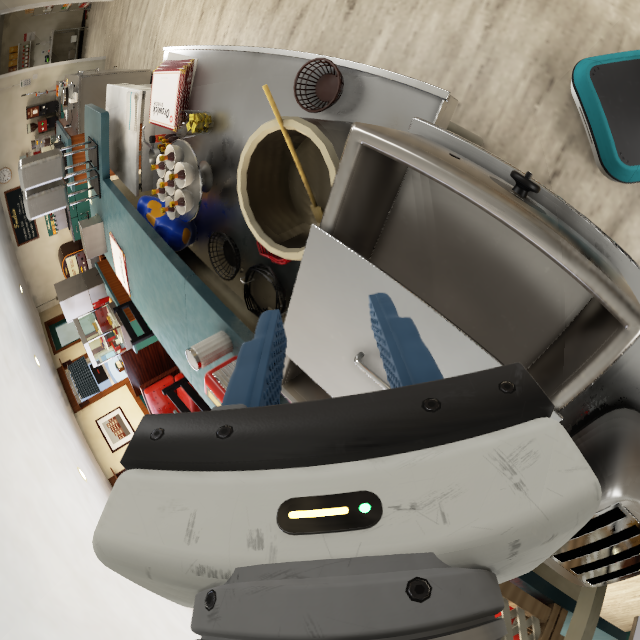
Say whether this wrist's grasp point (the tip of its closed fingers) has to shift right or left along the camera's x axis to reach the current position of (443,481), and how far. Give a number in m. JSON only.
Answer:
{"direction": "right", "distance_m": 0.019}

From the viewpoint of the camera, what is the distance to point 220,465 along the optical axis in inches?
2.45

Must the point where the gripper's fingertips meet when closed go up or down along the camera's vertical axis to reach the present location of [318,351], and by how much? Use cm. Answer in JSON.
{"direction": "down", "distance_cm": 4.8}

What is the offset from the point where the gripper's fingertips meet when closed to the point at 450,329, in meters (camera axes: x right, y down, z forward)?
(0.132, 0.011, 0.142)

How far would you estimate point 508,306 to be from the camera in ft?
1.27

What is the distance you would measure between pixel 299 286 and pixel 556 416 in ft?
1.19

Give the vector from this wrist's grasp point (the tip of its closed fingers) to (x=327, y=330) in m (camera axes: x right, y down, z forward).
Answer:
(0.007, 0.015, 0.268)

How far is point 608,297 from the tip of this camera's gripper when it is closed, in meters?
0.25

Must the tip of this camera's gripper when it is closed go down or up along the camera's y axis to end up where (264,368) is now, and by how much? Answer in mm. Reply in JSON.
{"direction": "down", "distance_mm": 19}

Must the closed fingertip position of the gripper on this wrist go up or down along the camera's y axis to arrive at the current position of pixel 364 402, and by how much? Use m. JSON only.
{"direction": "down", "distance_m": 0.021}

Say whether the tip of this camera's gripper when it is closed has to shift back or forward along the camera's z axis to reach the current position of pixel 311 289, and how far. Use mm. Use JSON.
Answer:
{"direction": "forward", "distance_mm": 256}

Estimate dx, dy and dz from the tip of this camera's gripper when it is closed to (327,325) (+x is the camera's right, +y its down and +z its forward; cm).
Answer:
(0.7, 0.9, 26.4)

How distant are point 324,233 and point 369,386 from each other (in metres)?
0.21

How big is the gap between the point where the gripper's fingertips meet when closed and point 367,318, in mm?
218

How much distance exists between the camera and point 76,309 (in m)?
2.85

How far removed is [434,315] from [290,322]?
0.24m

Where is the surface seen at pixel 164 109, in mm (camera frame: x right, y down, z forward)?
(-690, -934, 1043)

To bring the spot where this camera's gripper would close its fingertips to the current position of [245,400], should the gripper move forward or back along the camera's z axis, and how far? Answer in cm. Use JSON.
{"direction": "back", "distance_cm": 6.4}

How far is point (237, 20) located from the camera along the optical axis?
57.36 inches

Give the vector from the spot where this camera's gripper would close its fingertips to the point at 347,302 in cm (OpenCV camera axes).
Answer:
(3.1, -2.1, 22.3)
